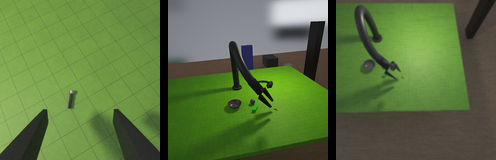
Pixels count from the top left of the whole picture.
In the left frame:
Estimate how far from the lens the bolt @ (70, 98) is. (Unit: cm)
The camera is 19.3 centimetres from the bolt @ (70, 98).

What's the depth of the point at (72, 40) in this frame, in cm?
It's 23.2 centimetres away.

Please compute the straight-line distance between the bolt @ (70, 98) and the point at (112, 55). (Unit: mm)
About 96 millimetres apart.

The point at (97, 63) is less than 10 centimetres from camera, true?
nope

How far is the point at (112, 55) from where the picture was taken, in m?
I'd say 0.218 metres.

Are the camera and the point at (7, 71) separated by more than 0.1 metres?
yep

